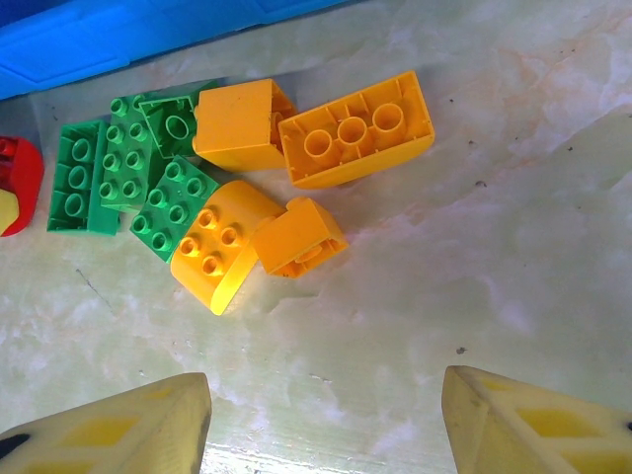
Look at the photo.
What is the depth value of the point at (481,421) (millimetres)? approx. 72 mm
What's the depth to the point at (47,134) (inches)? approx. 10.3 in
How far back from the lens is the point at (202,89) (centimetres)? approx. 19.7 cm
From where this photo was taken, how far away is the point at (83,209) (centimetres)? approx. 21.1 cm
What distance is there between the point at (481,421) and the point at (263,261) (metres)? approx. 0.106 m
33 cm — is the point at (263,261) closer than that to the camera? yep
